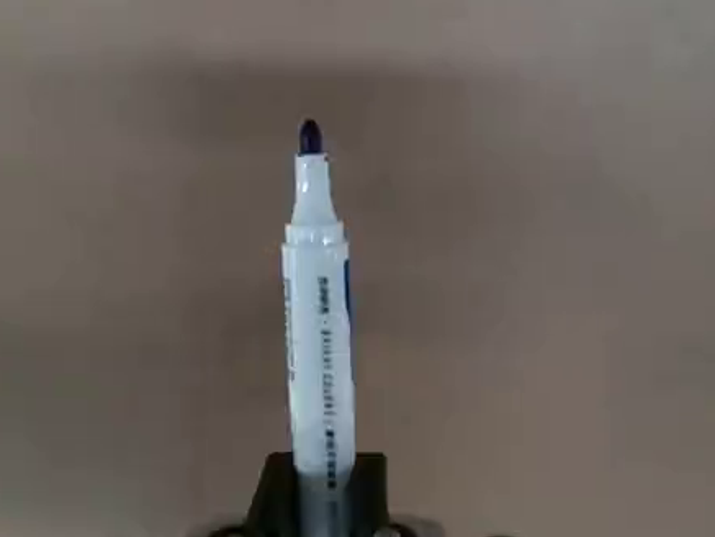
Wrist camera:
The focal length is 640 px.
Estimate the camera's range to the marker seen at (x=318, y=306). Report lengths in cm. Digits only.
13.6
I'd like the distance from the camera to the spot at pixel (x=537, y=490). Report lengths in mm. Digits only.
309
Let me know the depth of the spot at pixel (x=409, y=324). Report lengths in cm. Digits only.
29.2
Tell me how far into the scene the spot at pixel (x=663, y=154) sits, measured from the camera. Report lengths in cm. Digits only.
25.1
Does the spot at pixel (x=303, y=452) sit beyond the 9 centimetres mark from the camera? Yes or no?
yes
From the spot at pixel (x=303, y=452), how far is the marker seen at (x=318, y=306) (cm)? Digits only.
3.2
